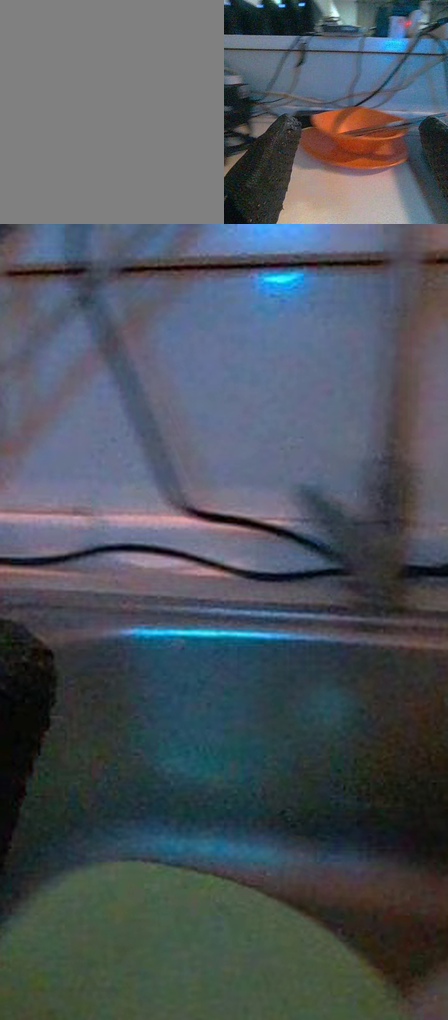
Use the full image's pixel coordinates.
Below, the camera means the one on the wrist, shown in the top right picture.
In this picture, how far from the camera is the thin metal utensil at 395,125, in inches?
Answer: Its depth is about 14.7 inches.
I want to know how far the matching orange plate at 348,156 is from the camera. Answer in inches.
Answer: 14.0 inches.
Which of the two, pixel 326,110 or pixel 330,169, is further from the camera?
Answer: Pixel 326,110 sits farther back.
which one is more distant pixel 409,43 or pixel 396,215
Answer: Looks like pixel 409,43.
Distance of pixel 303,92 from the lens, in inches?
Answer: Roughly 21.7 inches.
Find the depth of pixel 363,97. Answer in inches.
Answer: Depth: 20.9 inches.
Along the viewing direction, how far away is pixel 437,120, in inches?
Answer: 3.5 inches or so.
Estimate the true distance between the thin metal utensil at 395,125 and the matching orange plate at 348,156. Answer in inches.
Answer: Just about 4.4 inches.
